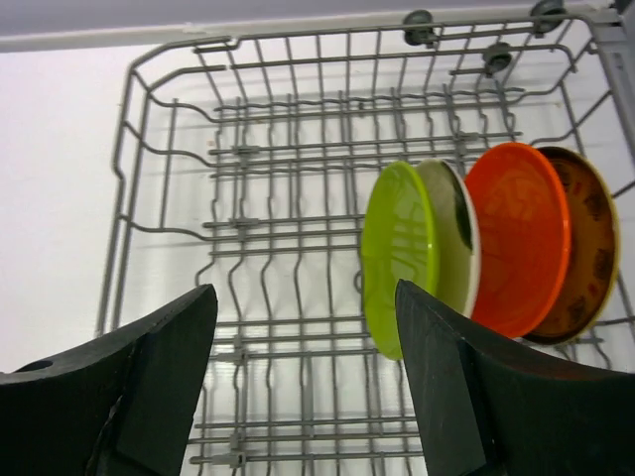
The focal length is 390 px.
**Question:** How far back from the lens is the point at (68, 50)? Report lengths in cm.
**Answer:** Approximately 49.8 centimeters

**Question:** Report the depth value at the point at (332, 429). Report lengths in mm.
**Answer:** Approximately 330 millimeters

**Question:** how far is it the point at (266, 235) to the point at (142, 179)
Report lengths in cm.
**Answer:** Approximately 15.8 centimeters

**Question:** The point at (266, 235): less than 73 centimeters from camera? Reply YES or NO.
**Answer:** YES

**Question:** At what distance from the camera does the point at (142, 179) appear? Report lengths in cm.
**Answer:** Approximately 42.7 centimeters

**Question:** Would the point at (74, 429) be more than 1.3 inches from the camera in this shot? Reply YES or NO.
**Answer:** YES

